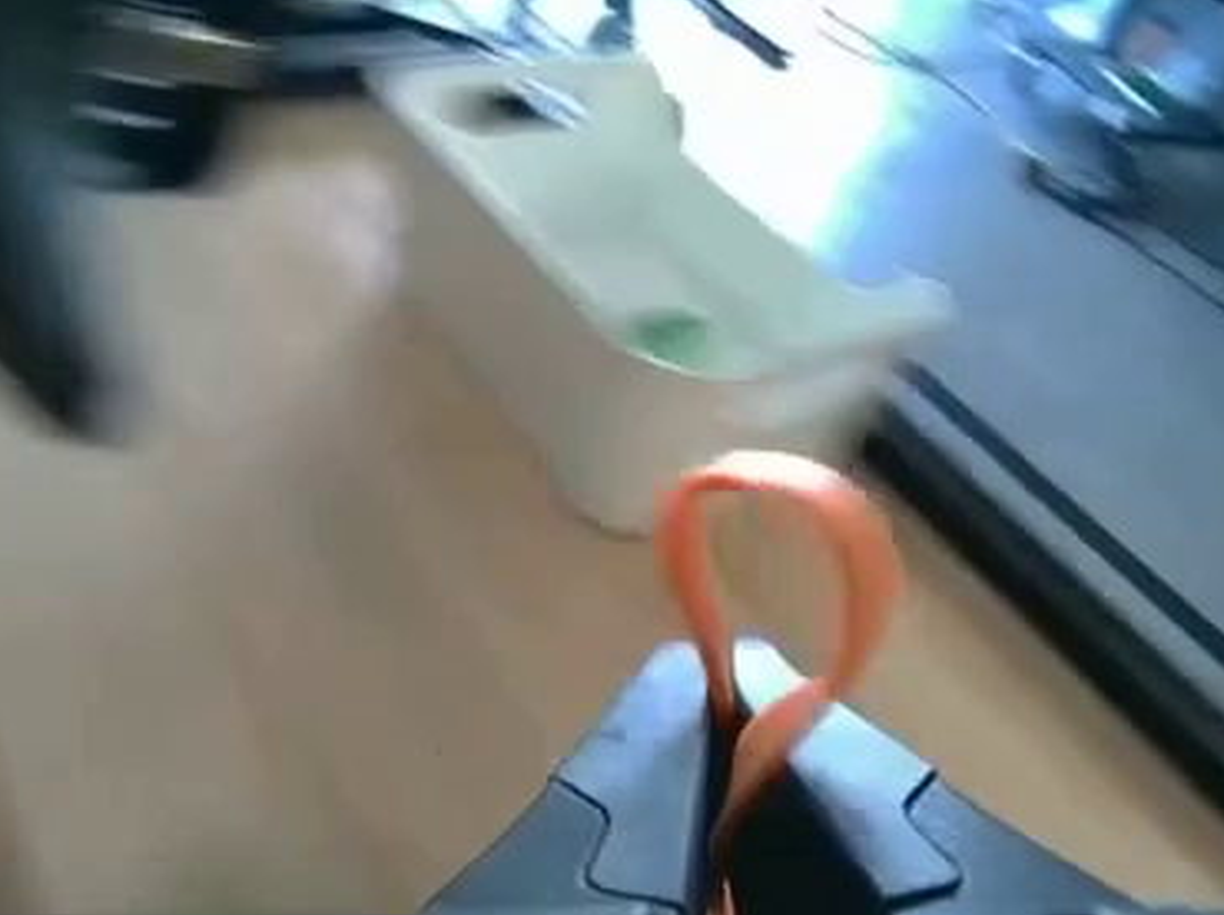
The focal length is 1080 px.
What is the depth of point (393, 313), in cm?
43.5
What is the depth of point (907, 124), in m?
2.928
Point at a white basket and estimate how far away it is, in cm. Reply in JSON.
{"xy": [708, 333], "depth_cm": 46.5}
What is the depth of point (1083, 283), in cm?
250.9
